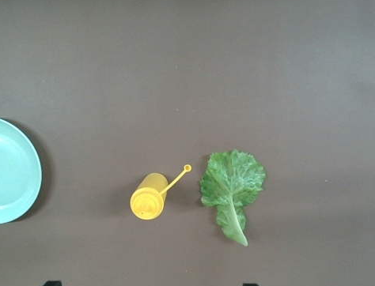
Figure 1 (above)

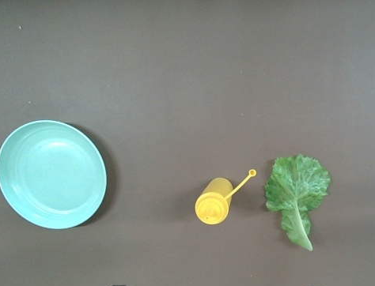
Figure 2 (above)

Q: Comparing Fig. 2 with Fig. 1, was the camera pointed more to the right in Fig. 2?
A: no
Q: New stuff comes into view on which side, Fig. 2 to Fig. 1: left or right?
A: right
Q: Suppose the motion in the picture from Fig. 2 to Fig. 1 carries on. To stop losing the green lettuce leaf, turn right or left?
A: left
